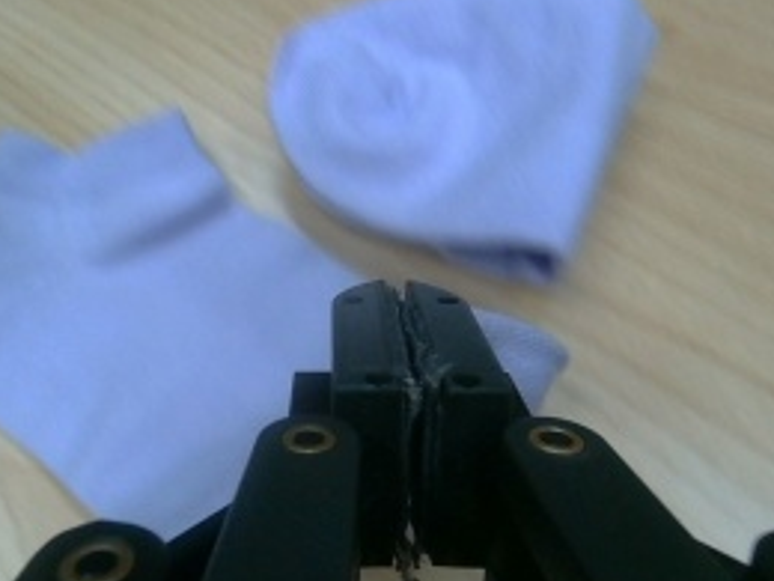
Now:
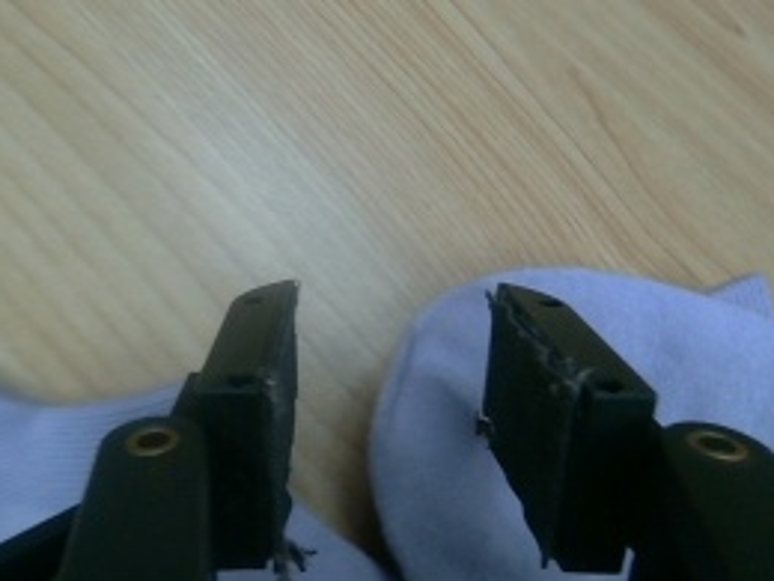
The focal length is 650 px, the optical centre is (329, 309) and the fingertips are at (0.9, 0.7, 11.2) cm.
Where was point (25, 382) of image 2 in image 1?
[59, 147]
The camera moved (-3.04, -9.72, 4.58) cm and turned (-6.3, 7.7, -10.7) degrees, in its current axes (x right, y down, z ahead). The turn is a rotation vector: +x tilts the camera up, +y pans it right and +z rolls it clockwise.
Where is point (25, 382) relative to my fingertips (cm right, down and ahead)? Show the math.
Match in image 1: (59, 147)
Lens distortion: small
Corrected for the turn = (59, 147) rotated by (6.3, -7.7, 10.7) degrees = (-17, -7)
Disparity in y = -7 - 382 = -389 px
Pixels from centre = -7 - 309 = -316 px
Depth = (focal length * move down - pixels from centre * move ahead) / disparity = (650 * (-9.72) - (-316) * 4.58) / (-389) = (-6318 - (-1447.28)) / (-389) = -4870.72 / (-389) = 12.5 cm
Right of the camera = (x - centre x) * depth / focal length = (25 - 329) * 12.5 / 650 = -5.8 cm
Down from the camera = (y - centre y) * depth / focal length = (382 - 309) * 12.5 / 650 = 1.4 cm
From the fingertips = (right, down, depth) - fingertips = (-5.8, 1.4, 12.5) - (0.9, 0.7, 11.2) = (-6.7, 0.7, 1.3) cm
Would closing now pinch that exact spot? no
